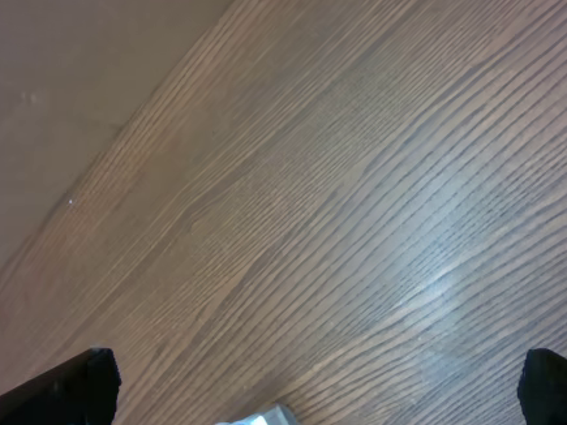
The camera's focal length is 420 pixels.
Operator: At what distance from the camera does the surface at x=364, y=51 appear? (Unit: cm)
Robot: Its depth is about 40.3 cm.
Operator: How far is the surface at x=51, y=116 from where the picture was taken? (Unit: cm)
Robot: Depth: 47.6 cm.
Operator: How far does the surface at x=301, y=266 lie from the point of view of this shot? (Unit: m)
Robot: 0.415 m, roughly.
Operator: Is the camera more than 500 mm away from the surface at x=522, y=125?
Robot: no
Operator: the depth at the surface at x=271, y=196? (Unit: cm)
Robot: Roughly 43.9 cm from the viewpoint.
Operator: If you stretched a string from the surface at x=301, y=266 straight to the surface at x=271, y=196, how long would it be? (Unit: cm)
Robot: I get 7.9 cm.
